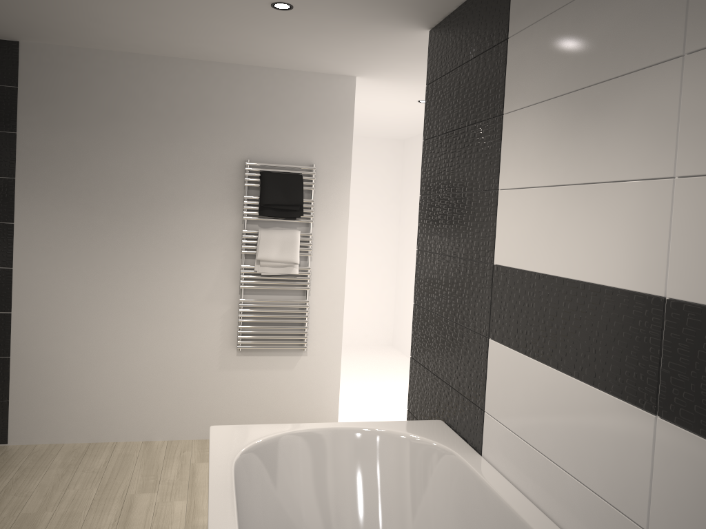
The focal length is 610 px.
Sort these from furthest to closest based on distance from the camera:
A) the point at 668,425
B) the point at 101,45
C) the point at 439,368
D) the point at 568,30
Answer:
the point at 101,45 → the point at 439,368 → the point at 568,30 → the point at 668,425

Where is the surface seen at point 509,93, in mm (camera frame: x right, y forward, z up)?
(571, 2226, 551)

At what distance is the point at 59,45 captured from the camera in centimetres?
380

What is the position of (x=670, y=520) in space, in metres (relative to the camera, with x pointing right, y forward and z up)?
(0.72, 1.38, -0.62)

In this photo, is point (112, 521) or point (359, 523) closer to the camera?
point (359, 523)

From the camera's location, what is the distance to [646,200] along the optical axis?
4.92ft

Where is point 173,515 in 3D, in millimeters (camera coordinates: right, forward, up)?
(-908, 3091, -1373)

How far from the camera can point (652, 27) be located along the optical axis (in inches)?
59.2

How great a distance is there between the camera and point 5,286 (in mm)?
3806

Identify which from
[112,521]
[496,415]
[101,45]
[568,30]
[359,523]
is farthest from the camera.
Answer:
[101,45]

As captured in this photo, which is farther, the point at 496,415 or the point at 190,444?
the point at 190,444

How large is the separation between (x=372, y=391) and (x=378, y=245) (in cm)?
234

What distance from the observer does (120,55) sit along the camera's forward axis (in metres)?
3.88

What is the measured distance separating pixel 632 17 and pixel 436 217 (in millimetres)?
1443

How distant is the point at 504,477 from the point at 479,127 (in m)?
1.33

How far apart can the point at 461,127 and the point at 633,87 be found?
1.12m

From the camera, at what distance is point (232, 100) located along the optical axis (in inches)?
159

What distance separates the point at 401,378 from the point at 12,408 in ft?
11.2

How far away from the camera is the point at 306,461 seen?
2457 mm

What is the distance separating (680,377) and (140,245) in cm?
337

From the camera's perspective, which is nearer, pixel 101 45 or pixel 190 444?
pixel 101 45

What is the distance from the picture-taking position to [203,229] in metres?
4.06

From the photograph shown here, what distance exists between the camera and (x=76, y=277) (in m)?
3.90
